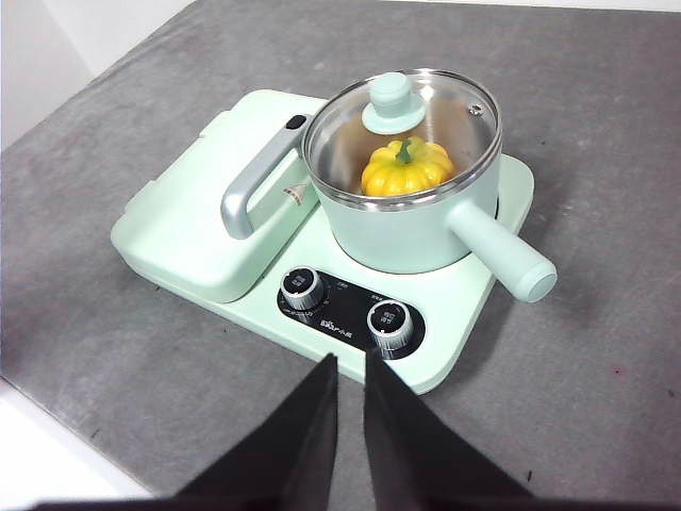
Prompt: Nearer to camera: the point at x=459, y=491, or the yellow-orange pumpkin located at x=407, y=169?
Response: point at x=459, y=491

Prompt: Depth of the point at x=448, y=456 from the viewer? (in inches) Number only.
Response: 2.9

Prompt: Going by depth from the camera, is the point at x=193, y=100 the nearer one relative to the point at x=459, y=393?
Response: no

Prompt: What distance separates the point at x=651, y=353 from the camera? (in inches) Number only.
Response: 14.7

